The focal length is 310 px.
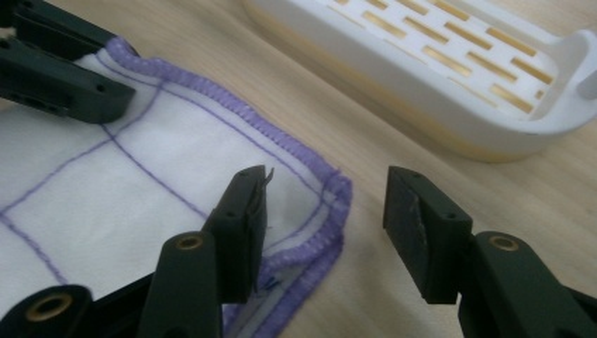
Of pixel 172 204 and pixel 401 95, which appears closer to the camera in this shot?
pixel 172 204

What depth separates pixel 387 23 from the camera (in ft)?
0.448

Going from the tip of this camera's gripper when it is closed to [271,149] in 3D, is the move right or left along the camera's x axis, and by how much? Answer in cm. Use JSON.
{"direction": "left", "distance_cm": 1.8}

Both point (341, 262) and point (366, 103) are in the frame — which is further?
point (366, 103)

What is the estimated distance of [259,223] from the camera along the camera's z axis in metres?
0.082

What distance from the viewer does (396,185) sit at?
89mm

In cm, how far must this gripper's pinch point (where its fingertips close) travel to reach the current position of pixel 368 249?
2.9

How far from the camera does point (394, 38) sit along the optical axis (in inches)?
5.24

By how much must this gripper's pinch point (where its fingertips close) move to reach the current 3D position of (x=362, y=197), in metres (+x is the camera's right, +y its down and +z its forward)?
(0.016, 0.005, 0.007)

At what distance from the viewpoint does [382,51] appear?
11.6cm

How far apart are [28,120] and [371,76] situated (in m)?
0.131

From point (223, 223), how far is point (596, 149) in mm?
153

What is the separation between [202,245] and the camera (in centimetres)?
6.4

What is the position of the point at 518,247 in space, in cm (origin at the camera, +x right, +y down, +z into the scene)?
(4.5, 1.6, 6.2)

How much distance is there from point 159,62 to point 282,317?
0.342 ft

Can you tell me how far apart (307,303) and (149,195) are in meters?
0.065

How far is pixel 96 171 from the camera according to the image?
10.2 centimetres

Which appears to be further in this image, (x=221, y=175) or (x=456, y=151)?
(x=456, y=151)

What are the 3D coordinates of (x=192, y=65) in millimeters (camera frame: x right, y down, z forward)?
(-50, -49, 145)

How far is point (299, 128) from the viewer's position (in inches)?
5.19

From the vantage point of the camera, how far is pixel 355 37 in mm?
119

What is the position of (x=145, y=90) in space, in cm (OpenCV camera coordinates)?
(-5.8, -3.0, 11.7)

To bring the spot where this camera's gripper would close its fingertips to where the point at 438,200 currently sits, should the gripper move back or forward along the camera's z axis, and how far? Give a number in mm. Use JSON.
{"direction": "back", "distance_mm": 38}

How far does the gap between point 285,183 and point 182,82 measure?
5.7 cm
